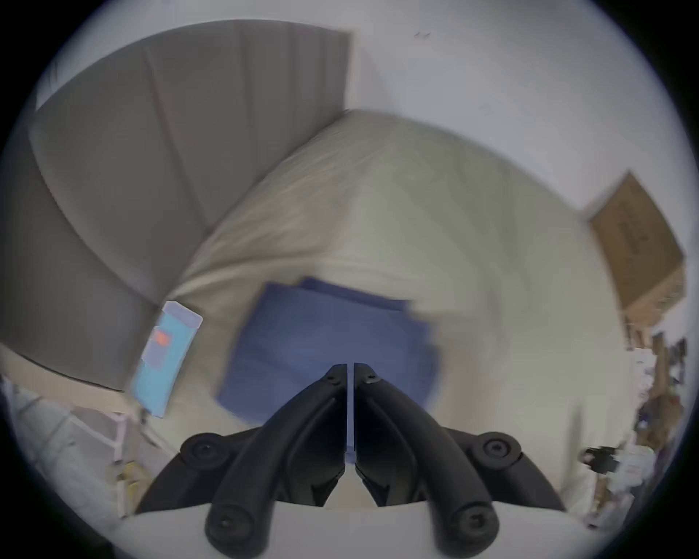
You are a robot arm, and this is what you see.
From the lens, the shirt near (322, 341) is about 23.6 centimeters away.
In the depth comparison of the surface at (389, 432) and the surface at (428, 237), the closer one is the surface at (389, 432).
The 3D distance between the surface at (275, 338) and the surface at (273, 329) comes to 1.1 centimeters.
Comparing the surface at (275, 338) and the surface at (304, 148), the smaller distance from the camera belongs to the surface at (275, 338).
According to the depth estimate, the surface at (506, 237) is 38.5 centimeters from the camera.
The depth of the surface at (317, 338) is 23.7 centimeters.
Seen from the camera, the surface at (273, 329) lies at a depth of 23.3 centimeters.
